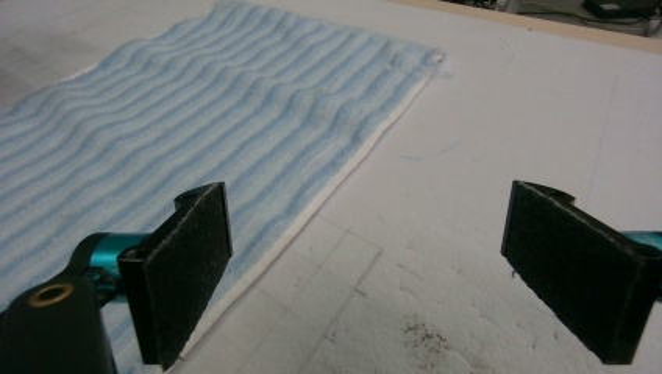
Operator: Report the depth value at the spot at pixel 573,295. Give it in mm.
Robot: Approximately 74 millimeters.
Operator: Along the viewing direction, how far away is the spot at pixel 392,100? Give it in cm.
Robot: Approximately 24.1 centimeters.
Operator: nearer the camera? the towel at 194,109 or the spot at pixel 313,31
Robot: The towel at 194,109.
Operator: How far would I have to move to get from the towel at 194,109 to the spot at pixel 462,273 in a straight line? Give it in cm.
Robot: Approximately 20.9 centimeters.
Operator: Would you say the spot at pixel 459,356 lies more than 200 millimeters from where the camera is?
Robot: No.
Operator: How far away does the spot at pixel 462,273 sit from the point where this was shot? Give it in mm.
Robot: Approximately 153 millimeters.
